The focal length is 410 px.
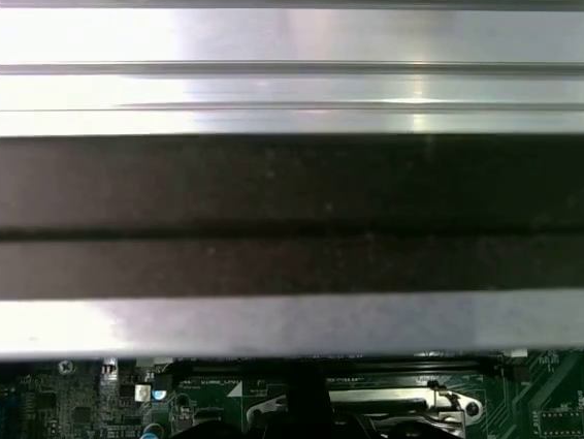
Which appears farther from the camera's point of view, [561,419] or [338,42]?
[338,42]

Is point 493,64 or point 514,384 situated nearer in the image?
point 514,384

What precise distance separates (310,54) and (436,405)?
18.1 cm

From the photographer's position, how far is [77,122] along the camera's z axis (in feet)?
0.675

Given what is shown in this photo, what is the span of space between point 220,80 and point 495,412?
0.675ft

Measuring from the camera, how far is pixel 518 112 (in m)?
0.221

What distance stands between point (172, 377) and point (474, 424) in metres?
0.133

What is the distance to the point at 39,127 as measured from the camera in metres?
0.204

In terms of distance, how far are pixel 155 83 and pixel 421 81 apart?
140 mm

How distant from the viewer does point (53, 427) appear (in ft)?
0.552

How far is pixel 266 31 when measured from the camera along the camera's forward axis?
21.7cm

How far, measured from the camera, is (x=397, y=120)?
21.7 cm

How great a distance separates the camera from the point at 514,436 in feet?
0.584

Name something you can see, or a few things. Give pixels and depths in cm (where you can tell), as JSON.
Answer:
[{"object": "steel cover", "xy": [394, 405], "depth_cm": 17.5}, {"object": "black case wall", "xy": [282, 215]}]

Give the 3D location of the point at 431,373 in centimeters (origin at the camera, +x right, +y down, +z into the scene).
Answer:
(6.1, 6.8, 17.8)

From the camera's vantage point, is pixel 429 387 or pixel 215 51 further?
pixel 215 51

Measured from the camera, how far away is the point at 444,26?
224mm

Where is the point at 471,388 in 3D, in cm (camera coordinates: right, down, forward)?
(7.9, 7.5, 18.0)
